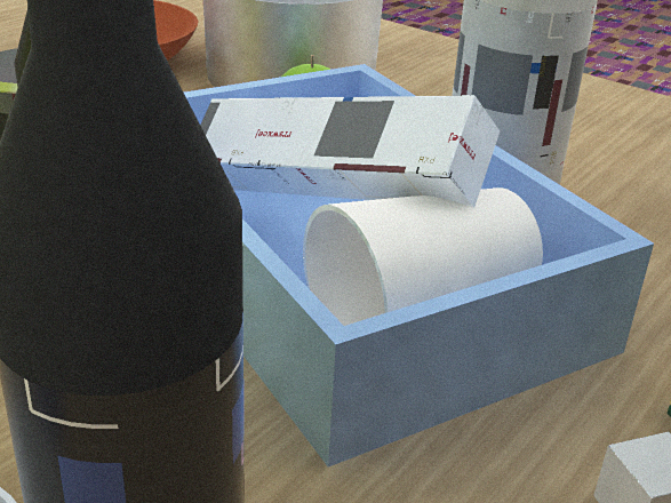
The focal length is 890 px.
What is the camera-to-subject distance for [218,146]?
57.4 cm

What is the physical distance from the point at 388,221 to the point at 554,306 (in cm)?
9.8

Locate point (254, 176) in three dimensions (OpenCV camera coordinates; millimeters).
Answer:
(-51, -47, 566)

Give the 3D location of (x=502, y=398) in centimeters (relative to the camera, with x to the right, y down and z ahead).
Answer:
(9.0, 7.9, 48.2)

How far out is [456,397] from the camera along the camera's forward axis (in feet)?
1.508

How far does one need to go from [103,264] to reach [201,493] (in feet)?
0.306

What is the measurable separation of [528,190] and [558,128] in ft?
0.295

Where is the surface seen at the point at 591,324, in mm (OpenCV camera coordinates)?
(141, 40, 491)

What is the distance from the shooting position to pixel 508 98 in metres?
0.598

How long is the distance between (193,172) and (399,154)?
0.261m

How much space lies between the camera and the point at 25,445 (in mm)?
269

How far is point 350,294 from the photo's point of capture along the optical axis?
527 millimetres

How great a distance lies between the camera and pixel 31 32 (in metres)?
0.224

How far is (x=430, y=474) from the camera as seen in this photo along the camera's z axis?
0.433 m

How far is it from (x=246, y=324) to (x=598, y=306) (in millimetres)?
192

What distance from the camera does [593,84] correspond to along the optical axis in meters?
0.902

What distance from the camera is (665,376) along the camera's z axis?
506 millimetres
